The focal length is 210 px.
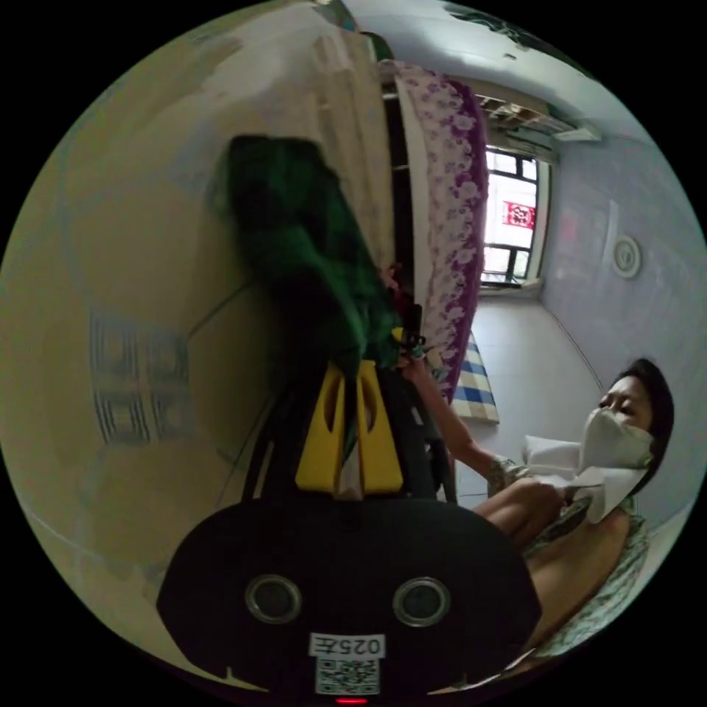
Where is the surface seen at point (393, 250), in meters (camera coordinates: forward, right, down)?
(1.200, 0.228, -0.709)

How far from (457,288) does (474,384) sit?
5.703 feet

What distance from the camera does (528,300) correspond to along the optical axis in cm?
387.4

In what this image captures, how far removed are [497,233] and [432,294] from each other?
13.912ft

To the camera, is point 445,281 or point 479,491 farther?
point 479,491

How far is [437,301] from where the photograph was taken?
4.293ft

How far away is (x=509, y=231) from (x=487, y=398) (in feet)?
13.167

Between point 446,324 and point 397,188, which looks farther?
point 446,324

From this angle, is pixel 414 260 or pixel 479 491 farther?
pixel 479 491

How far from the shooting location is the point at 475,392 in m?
2.383

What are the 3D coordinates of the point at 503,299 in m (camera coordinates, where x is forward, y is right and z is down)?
(4.005, 3.405, -1.441)

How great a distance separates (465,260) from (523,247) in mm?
4566

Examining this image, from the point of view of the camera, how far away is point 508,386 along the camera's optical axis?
248.7 cm

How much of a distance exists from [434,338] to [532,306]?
4238 millimetres

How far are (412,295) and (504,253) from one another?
174.53 inches

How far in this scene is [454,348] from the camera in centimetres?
159.0

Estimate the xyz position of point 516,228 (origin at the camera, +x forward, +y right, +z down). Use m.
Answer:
(3.277, 3.626, -3.020)

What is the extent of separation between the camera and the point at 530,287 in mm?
3706

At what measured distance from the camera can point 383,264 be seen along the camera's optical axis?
1.138 meters

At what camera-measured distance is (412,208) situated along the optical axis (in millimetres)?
929

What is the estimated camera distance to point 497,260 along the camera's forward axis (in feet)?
12.855

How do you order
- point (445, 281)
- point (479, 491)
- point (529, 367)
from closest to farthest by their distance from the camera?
point (445, 281)
point (479, 491)
point (529, 367)

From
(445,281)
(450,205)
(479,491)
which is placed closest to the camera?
(450,205)
